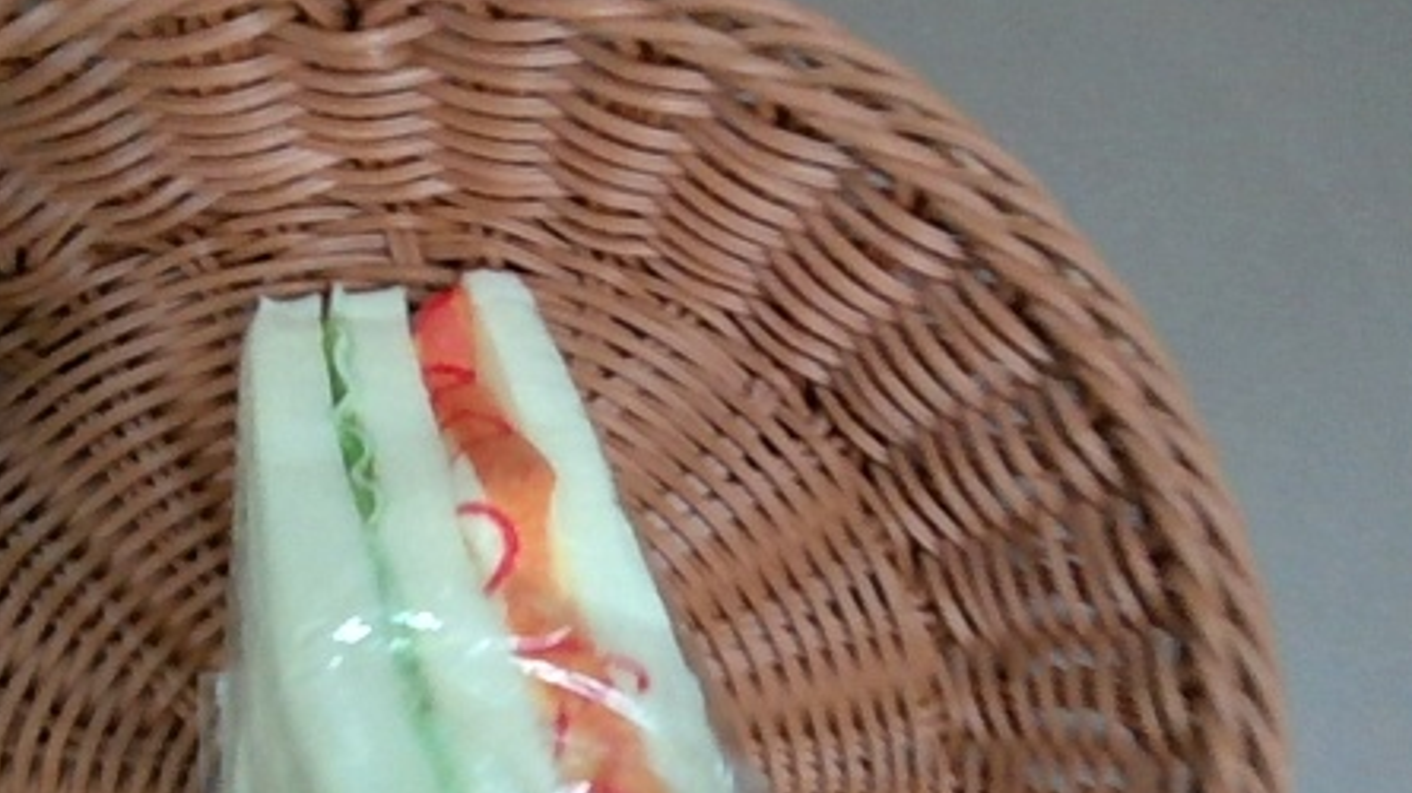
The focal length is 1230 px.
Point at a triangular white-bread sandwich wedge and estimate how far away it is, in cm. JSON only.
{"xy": [468, 772], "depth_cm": 14.1}
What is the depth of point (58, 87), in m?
0.18
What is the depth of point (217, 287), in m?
0.21
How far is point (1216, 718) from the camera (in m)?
0.20
